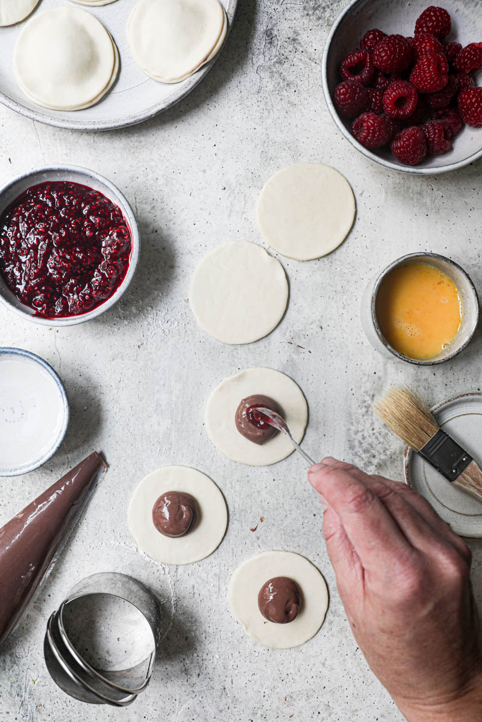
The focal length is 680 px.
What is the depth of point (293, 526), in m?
0.478
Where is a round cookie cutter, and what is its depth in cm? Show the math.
Position in the image: (133, 636)
Edge pixels: (81, 701), (130, 577)
Apparent span = √((130 - 81)² + (701 - 577)²) = 133 px
Real span ≈ 8.7 cm
Distance = focal length × real span / apparent span = 680 × 8.7 / 133 = 44.5 cm
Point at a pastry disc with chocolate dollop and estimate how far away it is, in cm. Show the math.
Position in the image: (228, 411)
Edge pixels: (224, 455), (287, 376)
Apparent span = √((287 - 224)² + (455 - 376)²) = 101 px
Real span ≈ 6.9 cm
Distance = focal length × real span / apparent span = 680 × 6.9 / 101 = 46.5 cm
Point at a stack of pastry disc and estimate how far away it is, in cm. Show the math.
Position in the image: (65, 59)
Edge pixels: (21, 32), (109, 88)
Apparent span = √((109 - 21)² + (88 - 32)²) = 104 px
Real span ≈ 7.0 cm
Distance = focal length × real span / apparent span = 680 × 7.0 / 104 = 45.8 cm
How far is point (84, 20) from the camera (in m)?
0.459
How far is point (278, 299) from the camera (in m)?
0.475
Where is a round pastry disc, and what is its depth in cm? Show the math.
Position in the image: (238, 292)
Edge pixels: (229, 343), (247, 242)
Apparent span = √((247 - 229)² + (343 - 242)²) = 103 px
Real span ≈ 7.1 cm
Distance = focal length × real span / apparent span = 680 × 7.1 / 103 = 46.9 cm
